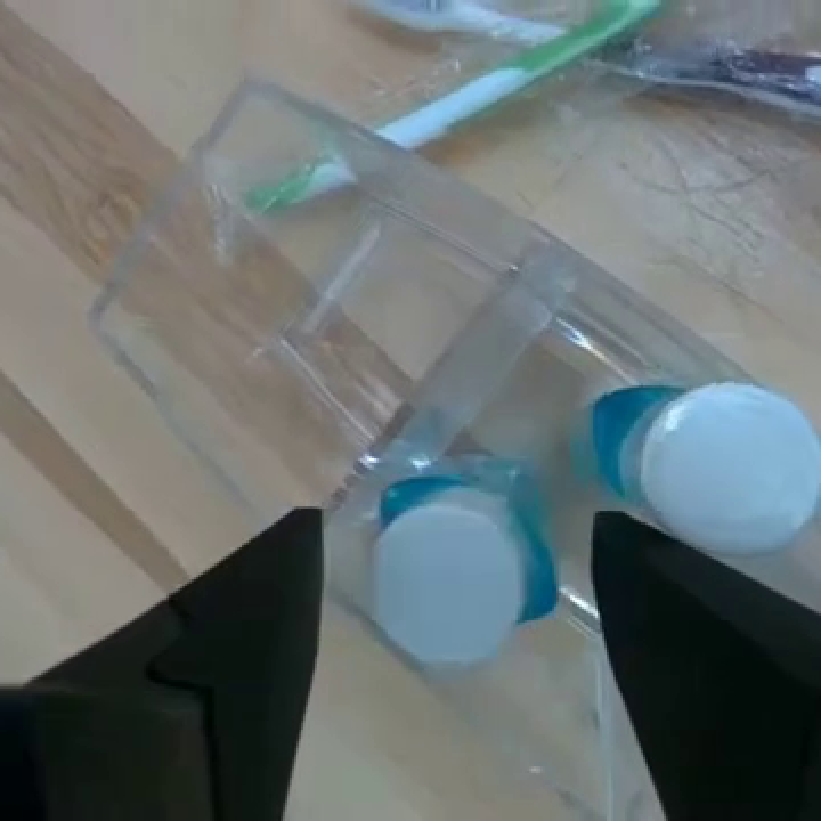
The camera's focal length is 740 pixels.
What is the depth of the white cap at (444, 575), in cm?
10.5
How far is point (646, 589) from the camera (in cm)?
8.5
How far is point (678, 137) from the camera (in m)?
0.179
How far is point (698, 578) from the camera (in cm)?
8.1
